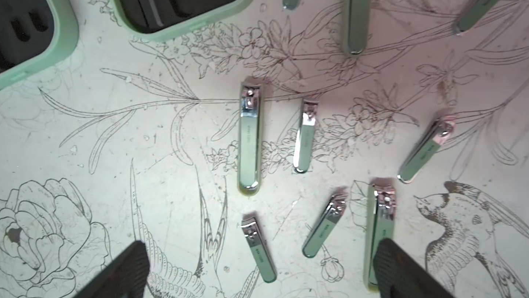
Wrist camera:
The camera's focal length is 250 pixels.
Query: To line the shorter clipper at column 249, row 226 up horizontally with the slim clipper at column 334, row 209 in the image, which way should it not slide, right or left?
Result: Left
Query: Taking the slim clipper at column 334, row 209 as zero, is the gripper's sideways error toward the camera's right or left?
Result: Left
